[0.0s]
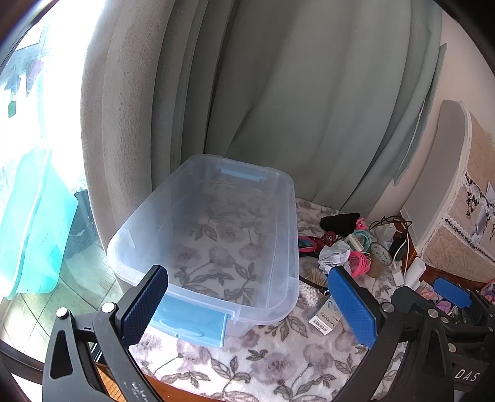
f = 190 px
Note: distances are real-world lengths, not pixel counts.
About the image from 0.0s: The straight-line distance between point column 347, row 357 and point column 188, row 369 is 11.1 inches.
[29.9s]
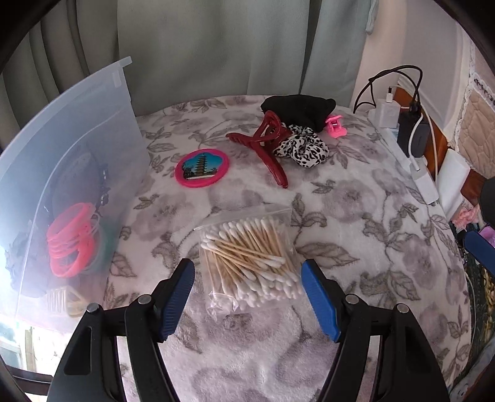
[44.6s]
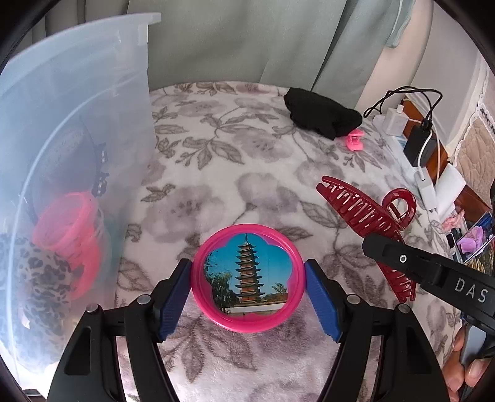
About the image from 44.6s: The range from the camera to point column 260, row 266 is 4.5 inches.
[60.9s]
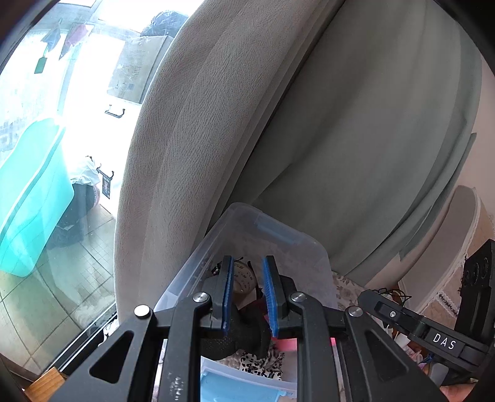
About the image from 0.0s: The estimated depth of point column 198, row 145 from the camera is 19.6 inches.
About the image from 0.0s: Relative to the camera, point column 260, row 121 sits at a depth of 18.0 inches.
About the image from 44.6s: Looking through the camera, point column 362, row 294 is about 5.4 inches away.
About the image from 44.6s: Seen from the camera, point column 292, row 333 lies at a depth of 4.7 inches.
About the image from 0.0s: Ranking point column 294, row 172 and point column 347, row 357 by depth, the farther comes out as point column 294, row 172.
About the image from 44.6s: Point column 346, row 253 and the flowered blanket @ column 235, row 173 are 5.4 inches apart.
